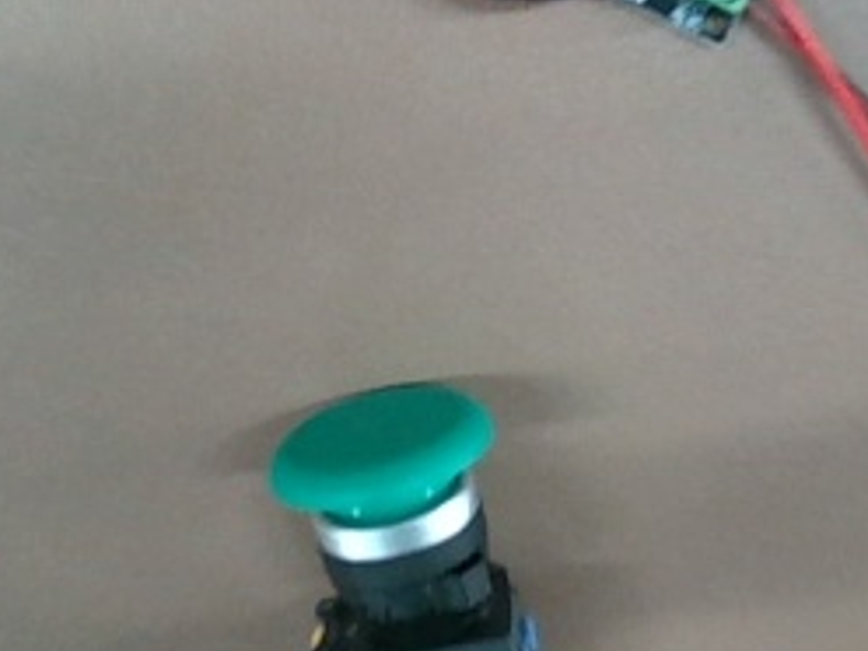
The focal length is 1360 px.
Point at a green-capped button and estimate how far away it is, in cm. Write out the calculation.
Pixel: (379, 456)
Endpoints: (277, 492), (493, 420)
Size in the image = sqrt((493 - 277)**2 + (492 - 420)**2) = 228 px
True size ~ 3.8 cm
Distance = focal length * true size / size in the image = 1360 * 3.8 / 228 = 22.7 cm
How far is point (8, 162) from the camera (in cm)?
23.2
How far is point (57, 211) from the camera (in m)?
0.235
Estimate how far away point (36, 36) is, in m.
0.226
